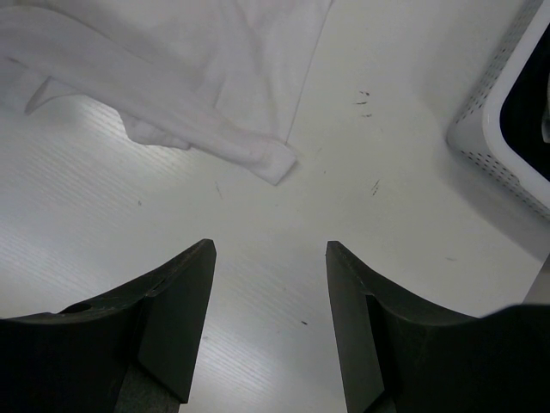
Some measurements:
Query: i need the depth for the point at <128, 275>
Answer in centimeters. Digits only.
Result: 30.7
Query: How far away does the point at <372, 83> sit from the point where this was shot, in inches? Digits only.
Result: 13.7
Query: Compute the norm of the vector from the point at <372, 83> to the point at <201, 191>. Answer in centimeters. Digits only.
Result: 20.5
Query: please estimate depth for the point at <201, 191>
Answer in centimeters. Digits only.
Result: 31.7
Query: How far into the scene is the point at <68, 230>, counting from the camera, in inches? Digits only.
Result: 11.7
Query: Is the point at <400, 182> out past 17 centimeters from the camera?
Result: Yes.
